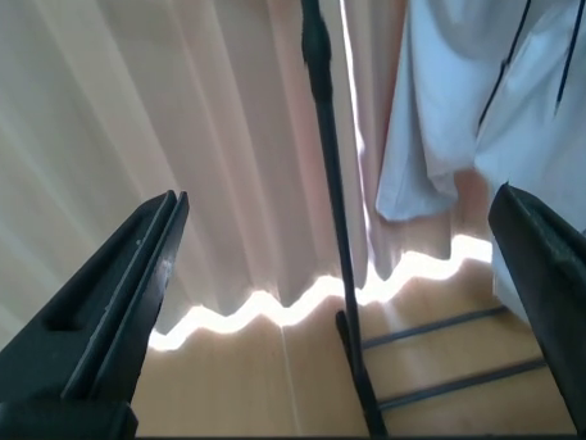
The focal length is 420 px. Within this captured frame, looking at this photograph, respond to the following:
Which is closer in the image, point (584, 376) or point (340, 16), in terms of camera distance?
point (584, 376)

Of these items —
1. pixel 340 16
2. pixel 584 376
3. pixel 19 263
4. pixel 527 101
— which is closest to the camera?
pixel 584 376

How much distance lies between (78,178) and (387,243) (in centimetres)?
73.4

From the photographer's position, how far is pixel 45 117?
0.744m

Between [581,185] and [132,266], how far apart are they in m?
0.634

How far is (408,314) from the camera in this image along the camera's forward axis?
1.119 metres

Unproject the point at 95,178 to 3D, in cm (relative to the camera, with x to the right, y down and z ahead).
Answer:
(-38.9, -8.1, 83.2)

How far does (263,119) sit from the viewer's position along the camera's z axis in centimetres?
82.4

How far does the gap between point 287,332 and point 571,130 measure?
2.756 feet

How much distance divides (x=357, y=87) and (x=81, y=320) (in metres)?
0.768

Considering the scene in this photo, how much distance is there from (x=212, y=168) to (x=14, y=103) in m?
0.355

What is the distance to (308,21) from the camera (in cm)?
52.6

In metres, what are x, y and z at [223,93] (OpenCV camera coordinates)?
(-0.128, -0.236, 0.777)

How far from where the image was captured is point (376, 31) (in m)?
0.744

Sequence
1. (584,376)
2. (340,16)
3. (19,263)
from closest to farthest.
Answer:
1. (584,376)
2. (340,16)
3. (19,263)

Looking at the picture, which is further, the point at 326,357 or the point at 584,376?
the point at 326,357

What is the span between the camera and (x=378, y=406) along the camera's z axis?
94.7 cm

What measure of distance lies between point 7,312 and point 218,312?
1.697 ft

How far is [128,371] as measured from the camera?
5.34 inches

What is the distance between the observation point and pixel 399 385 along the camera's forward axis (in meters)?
0.983

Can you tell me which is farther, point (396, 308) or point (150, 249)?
point (396, 308)

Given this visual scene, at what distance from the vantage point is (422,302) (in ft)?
3.724

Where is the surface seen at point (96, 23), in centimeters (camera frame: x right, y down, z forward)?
(-31.5, -31.6, 67.6)
